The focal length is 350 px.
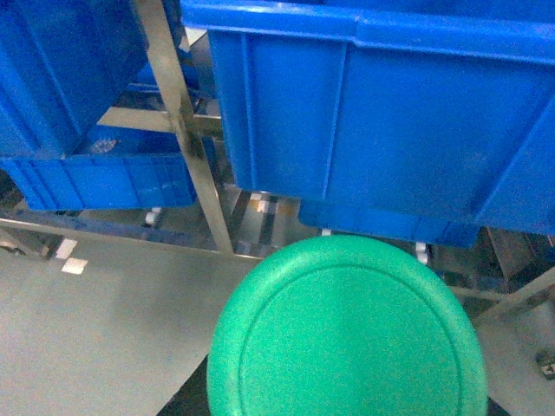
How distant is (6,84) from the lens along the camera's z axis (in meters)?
0.308

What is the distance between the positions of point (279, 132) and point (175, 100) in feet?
0.725

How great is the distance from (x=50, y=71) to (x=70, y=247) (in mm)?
964

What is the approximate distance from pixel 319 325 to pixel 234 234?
72.5cm

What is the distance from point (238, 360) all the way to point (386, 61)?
0.698ft

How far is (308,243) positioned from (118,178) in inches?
33.60

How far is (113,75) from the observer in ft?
1.452

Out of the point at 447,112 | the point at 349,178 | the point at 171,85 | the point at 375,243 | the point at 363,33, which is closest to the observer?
the point at 375,243

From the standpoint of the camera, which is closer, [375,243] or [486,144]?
[375,243]

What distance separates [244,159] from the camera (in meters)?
0.309

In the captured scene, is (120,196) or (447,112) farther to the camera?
(120,196)

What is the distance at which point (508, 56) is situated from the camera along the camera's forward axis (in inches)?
7.78

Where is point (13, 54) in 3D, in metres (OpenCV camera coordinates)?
(-0.233, -0.139, 0.297)

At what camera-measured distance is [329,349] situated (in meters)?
0.069

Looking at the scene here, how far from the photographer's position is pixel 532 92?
21.9 centimetres

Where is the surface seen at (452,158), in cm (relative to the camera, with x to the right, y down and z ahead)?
(13.1, -4.5, 26.9)

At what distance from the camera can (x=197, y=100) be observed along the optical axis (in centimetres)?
45.6

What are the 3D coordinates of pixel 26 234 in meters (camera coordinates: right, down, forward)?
(-0.753, 0.056, 1.009)

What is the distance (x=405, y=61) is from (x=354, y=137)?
0.067 meters

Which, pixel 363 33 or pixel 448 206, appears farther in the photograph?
pixel 448 206

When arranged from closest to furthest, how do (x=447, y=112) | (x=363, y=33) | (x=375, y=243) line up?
(x=375, y=243) → (x=363, y=33) → (x=447, y=112)

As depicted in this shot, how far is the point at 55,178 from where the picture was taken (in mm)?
813

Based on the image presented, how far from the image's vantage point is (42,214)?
88.6 cm
